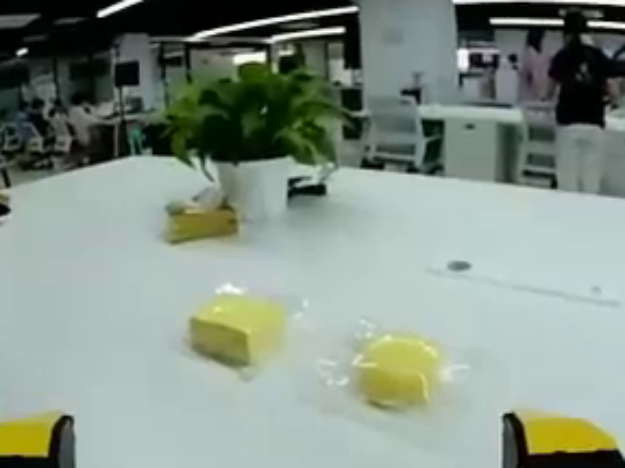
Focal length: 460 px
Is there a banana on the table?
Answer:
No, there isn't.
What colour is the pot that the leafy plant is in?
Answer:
The plant's pot is white.
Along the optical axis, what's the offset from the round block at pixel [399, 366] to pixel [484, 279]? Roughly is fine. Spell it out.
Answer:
twenty-four centimetres
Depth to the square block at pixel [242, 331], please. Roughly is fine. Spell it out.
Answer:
forty-five centimetres
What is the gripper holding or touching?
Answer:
Nothing that can be seen.
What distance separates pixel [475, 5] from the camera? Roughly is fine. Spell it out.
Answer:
five hundred fifty-three centimetres
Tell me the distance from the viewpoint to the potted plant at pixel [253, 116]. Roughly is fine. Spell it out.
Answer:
eighty-three centimetres
